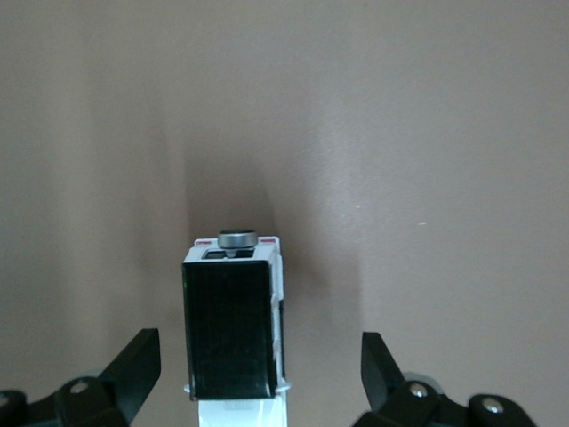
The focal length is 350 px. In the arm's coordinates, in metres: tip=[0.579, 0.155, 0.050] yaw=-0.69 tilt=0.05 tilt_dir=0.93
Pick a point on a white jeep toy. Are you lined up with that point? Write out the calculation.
White jeep toy: at (233, 325)
Going straight down, the gripper lands at: (264, 340)
Offset right in the image: about -0.013 m
Offset up in the image: about 0.013 m
Image right, in the arm's axes = (cos(yaw), sin(yaw)) = (cos(-0.69), sin(-0.69)) = (0.771, -0.637)
Image up, in the arm's axes = (-sin(yaw), cos(yaw)) = (0.637, 0.771)
Move = offset right * image right + offset up * image up = -0.013 * (0.771, -0.637) + 0.013 * (0.637, 0.771) = (-0.002, 0.018) m
New position = tip + move = (0.579, 0.155) + (-0.002, 0.018) = (0.577, 0.173) m
Distance to move = sqrt((-0.002)^2 + 0.018^2) = 0.018 m
Lined up (within 0.02 m)? 0.018 < 0.02, so yes
